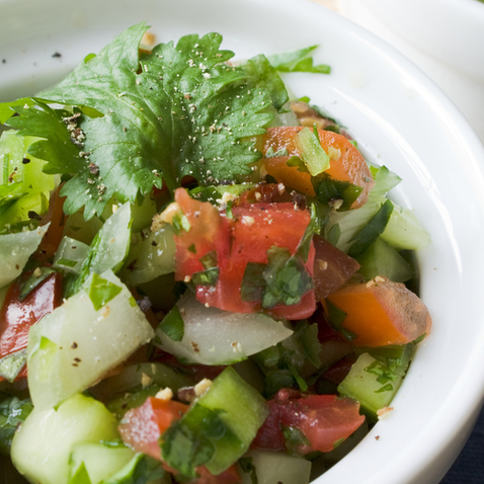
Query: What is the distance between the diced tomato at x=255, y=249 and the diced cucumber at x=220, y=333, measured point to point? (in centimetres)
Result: Approx. 1.3 cm
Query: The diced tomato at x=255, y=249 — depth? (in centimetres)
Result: Approx. 19.6 cm
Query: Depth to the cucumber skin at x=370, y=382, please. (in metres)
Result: Approx. 0.200 m
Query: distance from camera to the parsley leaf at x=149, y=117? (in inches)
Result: Approx. 8.5 in
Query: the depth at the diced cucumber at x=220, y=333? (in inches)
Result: Approx. 7.7 in
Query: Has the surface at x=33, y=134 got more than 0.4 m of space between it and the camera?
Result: No
